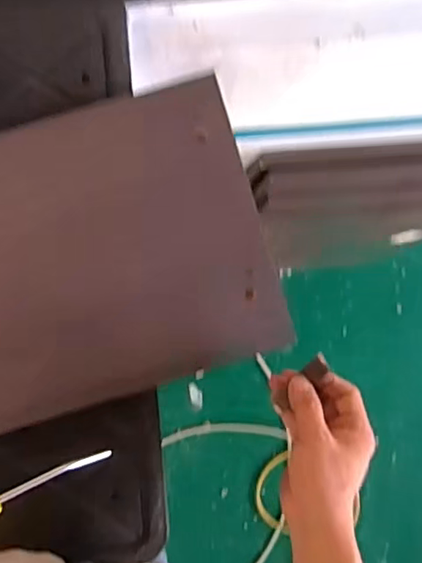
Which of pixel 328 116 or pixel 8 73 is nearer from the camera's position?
pixel 8 73

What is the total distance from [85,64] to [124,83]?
4.7cm

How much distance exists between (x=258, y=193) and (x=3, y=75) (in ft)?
1.606

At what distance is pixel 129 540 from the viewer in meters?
0.552

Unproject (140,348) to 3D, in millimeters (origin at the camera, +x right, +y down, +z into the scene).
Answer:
(-90, 82, 641)

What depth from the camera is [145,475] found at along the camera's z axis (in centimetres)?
56.9

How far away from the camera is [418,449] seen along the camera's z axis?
1.586 meters

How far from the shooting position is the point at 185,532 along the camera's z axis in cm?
143.6

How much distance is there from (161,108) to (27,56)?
15.5cm

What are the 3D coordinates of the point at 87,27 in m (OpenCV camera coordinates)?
(-0.137, -0.267, 0.580)

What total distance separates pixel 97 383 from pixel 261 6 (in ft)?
1.513

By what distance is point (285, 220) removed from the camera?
4.679 ft

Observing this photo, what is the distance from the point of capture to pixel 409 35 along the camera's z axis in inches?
27.84

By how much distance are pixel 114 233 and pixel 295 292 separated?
944 millimetres

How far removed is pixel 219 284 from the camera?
0.641 m

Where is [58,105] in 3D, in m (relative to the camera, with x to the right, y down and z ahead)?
(-0.171, -0.190, 0.584)

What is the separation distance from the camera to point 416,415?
1.592 meters

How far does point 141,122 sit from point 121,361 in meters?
0.272

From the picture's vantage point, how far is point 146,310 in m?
0.641
